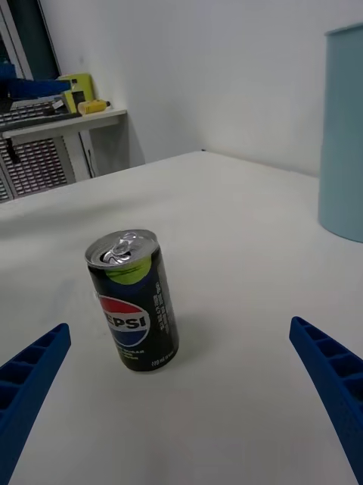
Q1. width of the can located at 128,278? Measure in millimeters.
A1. 49 millimeters

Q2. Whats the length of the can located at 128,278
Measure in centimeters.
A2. 11.1 centimeters

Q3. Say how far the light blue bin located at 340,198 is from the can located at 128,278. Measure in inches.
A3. 11.3 inches

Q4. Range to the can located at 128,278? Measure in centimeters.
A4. 19.2 centimeters

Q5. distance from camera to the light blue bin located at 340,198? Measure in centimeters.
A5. 35.3 centimeters

